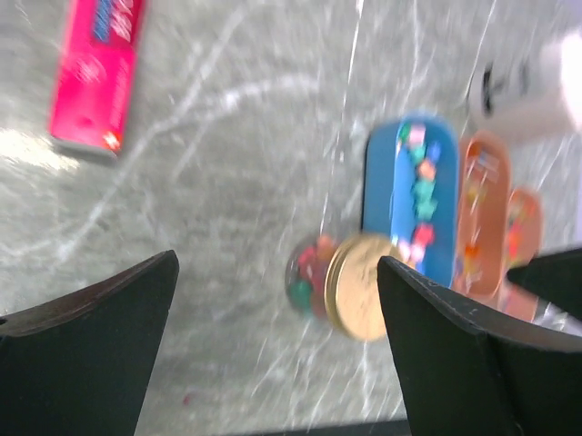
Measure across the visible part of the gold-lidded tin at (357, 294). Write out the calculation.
Actual span ≈ 7.9 cm
Edge pixels: (349, 336), (370, 233)
Span in the image = √((370 - 349)² + (336 - 233)²) = 105 px
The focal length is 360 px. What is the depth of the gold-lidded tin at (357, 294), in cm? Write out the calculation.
Depth = focal length · actual span / span in the image = 360 · 7.9 / 105 = 27.1 cm
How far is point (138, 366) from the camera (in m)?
0.114
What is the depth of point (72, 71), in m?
0.197
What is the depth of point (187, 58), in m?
0.265
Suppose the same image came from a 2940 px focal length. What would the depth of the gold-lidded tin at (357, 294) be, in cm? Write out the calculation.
Depth = focal length · actual span / span in the image = 2940 · 7.9 / 105 = 221.2 cm
